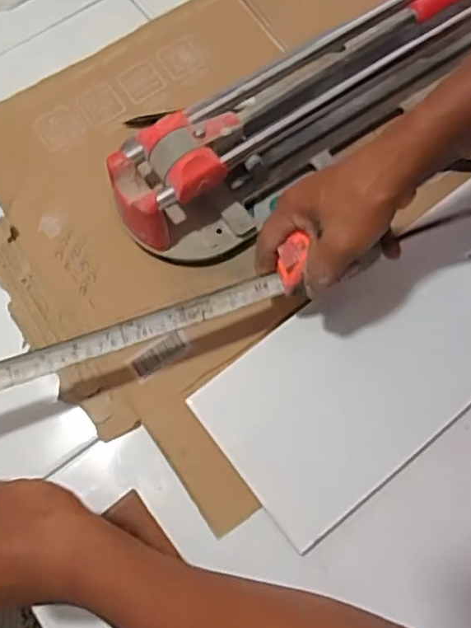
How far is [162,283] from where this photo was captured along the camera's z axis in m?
0.59

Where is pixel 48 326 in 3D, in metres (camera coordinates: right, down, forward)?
(-0.167, 0.008, 0.557)

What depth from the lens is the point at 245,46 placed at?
65.2 centimetres

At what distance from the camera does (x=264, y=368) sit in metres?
0.55

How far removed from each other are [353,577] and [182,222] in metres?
0.33

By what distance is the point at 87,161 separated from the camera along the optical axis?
0.62 metres

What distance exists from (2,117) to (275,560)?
488 millimetres

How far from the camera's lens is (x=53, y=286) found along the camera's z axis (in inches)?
22.40

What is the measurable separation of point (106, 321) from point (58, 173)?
16.6cm

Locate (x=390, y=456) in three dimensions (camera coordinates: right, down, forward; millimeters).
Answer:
(131, 117, 543)

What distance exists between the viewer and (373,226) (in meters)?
0.43

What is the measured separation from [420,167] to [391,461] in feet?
0.83

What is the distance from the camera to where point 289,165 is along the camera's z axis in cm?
60.1

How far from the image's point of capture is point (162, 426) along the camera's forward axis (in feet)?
1.77

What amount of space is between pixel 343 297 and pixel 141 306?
0.602 ft

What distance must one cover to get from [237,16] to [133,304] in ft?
1.14

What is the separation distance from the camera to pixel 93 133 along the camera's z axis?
62.5 cm

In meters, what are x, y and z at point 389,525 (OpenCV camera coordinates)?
(0.124, 0.168, 0.525)
